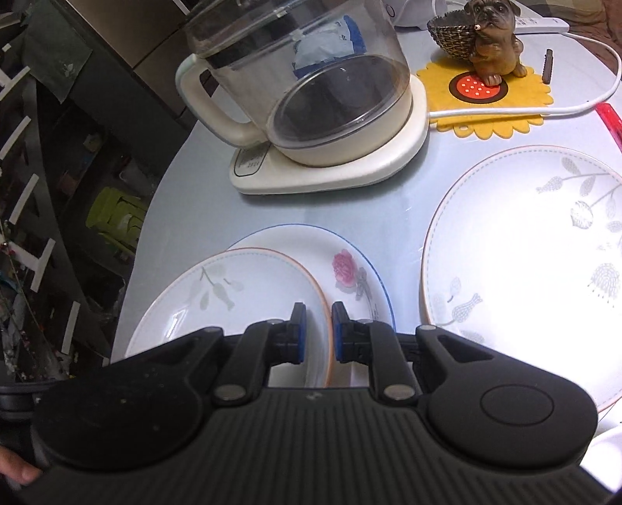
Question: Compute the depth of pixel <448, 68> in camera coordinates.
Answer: Around 29.7cm.

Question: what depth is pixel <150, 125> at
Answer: Around 123.0cm.

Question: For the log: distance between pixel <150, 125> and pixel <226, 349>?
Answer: Around 153.4cm.

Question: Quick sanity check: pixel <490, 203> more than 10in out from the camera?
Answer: No.

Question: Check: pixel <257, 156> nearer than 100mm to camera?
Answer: No.

